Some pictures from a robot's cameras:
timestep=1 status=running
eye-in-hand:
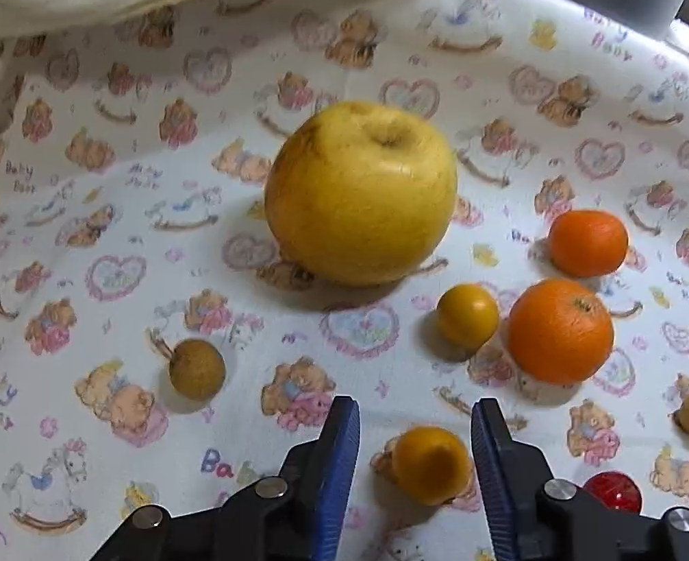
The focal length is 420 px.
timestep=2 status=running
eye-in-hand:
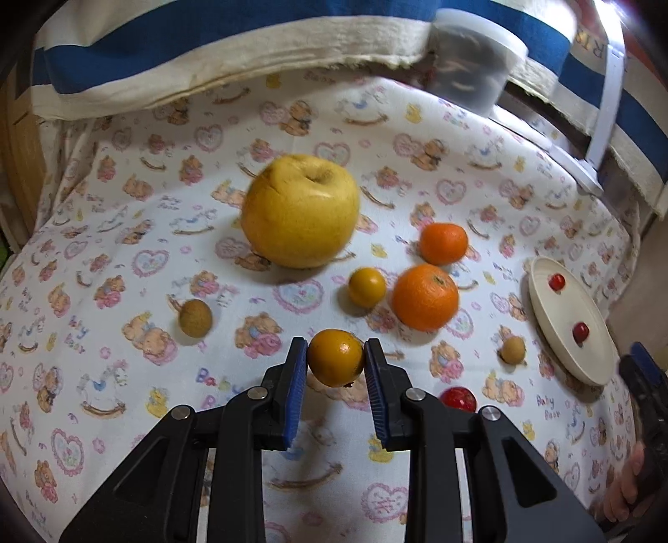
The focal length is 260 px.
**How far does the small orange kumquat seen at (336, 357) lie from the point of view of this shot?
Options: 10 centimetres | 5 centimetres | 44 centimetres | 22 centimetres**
10 centimetres

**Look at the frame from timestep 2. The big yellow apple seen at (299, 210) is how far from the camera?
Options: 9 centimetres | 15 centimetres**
15 centimetres

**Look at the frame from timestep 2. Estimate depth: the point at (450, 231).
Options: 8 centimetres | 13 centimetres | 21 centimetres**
21 centimetres

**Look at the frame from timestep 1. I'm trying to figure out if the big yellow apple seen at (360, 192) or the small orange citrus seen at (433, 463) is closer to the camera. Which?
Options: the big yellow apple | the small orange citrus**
the small orange citrus

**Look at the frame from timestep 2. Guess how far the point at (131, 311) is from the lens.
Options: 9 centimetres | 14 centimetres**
14 centimetres

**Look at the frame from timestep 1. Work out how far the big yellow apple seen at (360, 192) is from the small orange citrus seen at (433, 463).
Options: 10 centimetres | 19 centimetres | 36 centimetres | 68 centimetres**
10 centimetres

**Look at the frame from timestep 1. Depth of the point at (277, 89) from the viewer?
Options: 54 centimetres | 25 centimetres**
25 centimetres

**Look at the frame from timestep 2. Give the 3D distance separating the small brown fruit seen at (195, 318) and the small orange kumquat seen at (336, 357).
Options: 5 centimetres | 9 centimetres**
9 centimetres

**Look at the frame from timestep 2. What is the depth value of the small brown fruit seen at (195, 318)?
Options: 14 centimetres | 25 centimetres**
14 centimetres

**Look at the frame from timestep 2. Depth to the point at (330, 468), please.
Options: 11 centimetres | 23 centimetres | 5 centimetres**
11 centimetres

